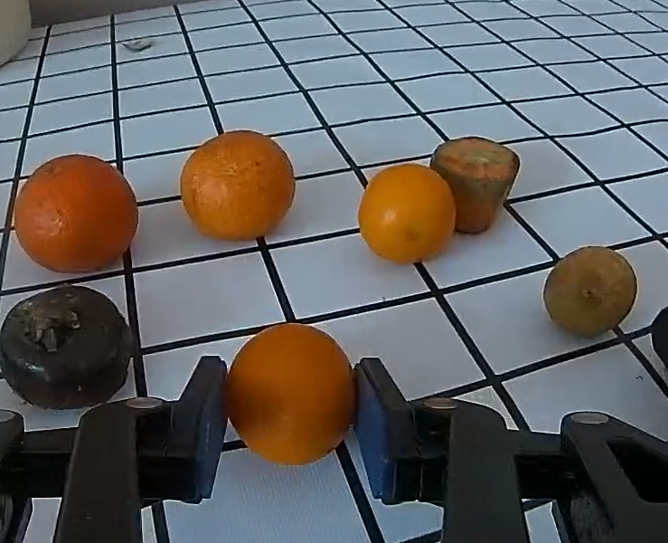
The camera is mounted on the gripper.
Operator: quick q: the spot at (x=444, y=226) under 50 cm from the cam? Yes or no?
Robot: Yes.
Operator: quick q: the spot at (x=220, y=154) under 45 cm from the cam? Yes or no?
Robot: Yes.
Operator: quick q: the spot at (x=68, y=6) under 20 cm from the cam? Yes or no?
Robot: No.
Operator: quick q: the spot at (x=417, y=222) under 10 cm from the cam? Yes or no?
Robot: No.
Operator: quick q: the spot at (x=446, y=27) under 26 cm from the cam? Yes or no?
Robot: No.
